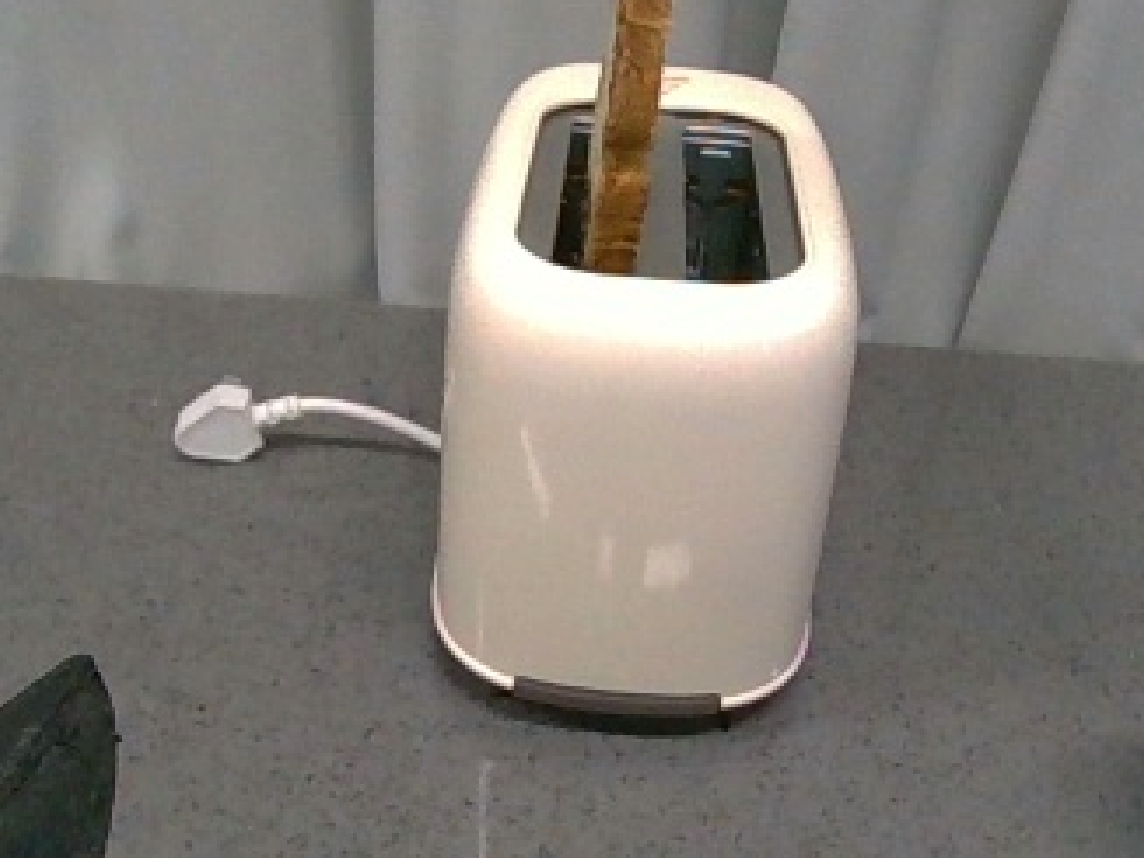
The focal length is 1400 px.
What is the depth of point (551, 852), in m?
0.44
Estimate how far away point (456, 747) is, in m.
0.47
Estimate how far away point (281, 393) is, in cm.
66.3
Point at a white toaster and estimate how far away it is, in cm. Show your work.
Location: (641, 425)
Edge pixels: (447, 380), (845, 411)
Size in pixels = sqrt((845 - 447)**2 + (411 - 380)**2) = 399 px
Real size ~ 12.3 cm
Distance = focal length * real size / size in pixels = 1400 * 12.3 / 399 = 43.2 cm
